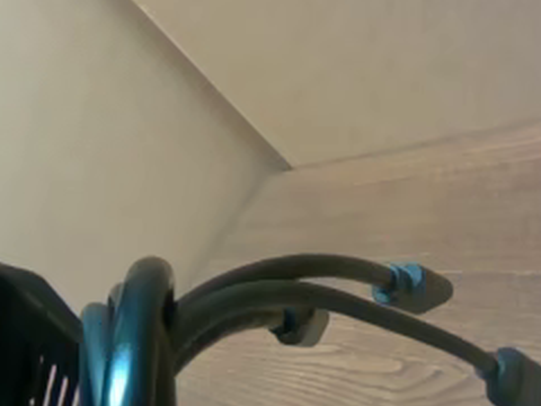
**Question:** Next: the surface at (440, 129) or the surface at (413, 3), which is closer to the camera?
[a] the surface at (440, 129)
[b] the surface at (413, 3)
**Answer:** b

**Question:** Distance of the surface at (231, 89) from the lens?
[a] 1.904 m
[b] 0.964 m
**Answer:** b

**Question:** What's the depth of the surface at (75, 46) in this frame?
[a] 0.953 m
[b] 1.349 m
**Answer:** a

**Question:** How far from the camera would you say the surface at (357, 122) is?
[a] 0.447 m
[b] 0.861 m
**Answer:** b

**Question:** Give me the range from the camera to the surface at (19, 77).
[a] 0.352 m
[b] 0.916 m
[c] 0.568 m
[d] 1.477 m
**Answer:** b

